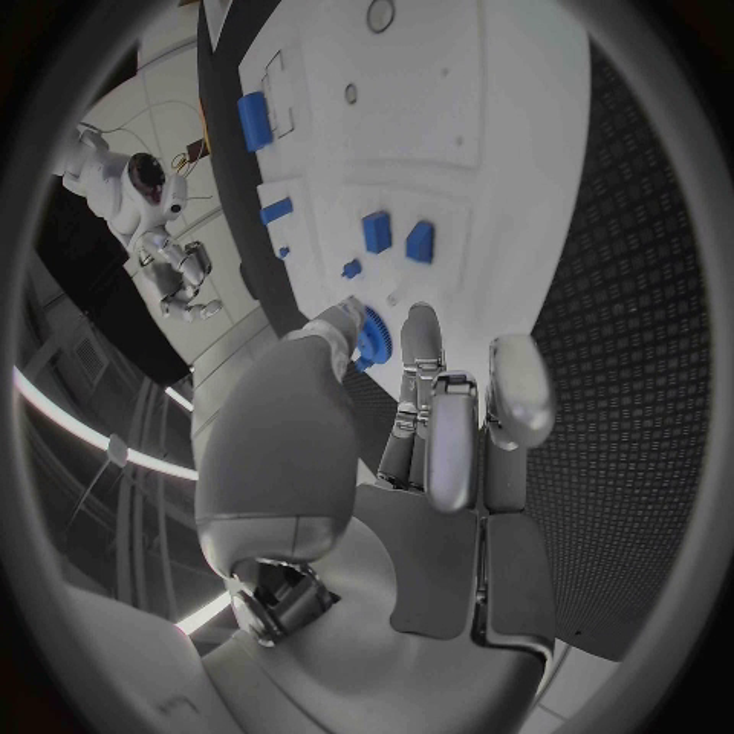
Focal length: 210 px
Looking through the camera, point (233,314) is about 67 inches away.
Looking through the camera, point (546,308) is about 4 inches away.
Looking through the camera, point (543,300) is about 3 inches away.
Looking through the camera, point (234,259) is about 56 inches away.
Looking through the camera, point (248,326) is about 85 inches away.
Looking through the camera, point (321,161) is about 6 inches away.
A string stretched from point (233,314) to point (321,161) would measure 80 inches.
